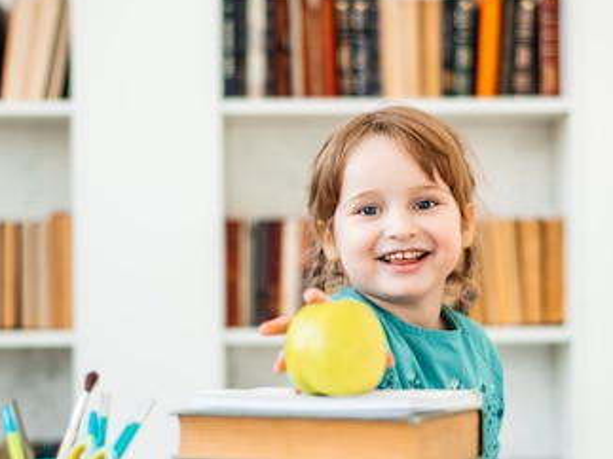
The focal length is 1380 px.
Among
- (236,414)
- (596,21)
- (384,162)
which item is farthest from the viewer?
(596,21)

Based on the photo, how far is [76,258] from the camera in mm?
3089

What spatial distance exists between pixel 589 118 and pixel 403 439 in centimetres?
213

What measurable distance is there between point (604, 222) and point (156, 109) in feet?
3.38

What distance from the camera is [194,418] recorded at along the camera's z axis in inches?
43.6

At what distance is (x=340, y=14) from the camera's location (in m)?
3.16

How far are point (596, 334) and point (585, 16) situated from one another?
0.71 meters

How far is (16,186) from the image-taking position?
3424mm

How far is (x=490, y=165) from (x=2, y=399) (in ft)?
4.36

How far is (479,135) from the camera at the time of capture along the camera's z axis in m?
3.39

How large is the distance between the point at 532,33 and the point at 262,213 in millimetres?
784

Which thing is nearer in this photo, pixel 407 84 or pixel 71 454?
pixel 71 454

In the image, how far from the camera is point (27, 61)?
3.20 metres

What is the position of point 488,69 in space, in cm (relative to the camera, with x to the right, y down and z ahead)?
(41, -36, 314)

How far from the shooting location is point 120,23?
3.11m

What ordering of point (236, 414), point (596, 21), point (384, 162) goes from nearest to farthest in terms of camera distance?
point (236, 414)
point (384, 162)
point (596, 21)

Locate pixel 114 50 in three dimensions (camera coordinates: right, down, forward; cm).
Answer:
(-43, -40, 311)

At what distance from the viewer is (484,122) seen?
3.37m

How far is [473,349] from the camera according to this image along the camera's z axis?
1.72 m

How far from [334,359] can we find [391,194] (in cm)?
44

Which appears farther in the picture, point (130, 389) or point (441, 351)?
point (130, 389)

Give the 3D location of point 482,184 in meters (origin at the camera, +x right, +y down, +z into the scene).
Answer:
(0.42, -0.11, 3.31)
